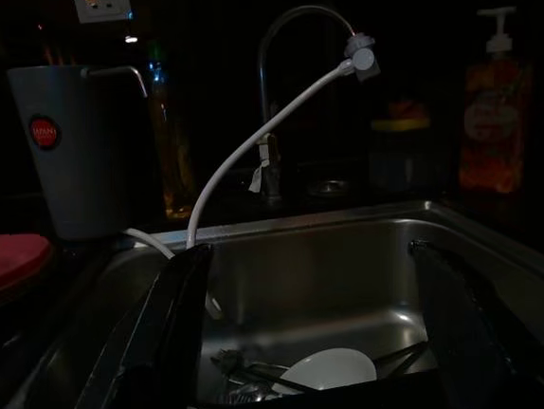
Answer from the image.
depth to the point at (167,78) (cm) = 58.3
distance camera to the point at (158,326) (cm) = 7.1
range to the point at (136,243) (cm) = 60.4
sensor-to-point at (376,284) distance (cm) = 65.3
est. distance the point at (136,243) to the point at (352,233) (cm) = 34.3
the point at (352,233) depth value (cm) = 62.7
line length the point at (390,370) to the point at (158,326) (cm) = 61.4
